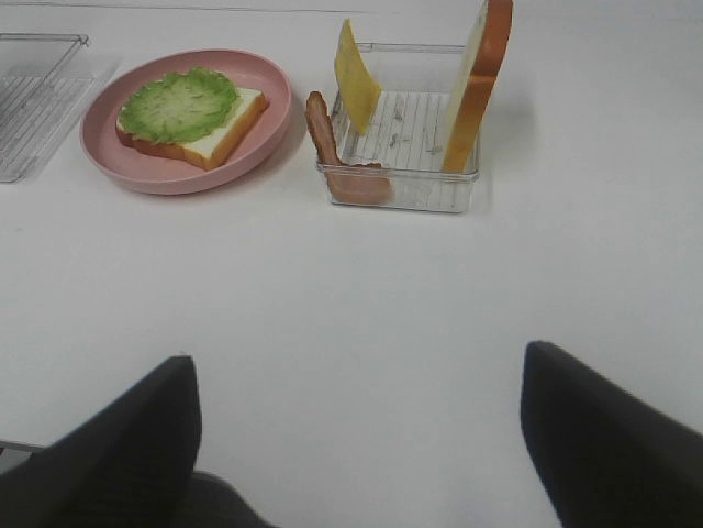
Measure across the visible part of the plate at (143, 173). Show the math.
Physical size ≈ 19.9 cm
Edges: (83, 145), (291, 99)
Size in pixels = sqrt((291 - 83)^2 + (145 - 99)^2) = 213 px
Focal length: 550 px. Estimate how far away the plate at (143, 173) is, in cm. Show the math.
Distance = focal length * physical size / size in pixels = 550 * 19.9 / 213 = 51.4 cm
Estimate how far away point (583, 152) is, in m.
0.506
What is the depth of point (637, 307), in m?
0.397
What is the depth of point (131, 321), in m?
0.418
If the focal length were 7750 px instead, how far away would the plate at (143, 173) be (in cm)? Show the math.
Distance = focal length * physical size / size in pixels = 7750 * 19.9 / 213 = 724.1 cm
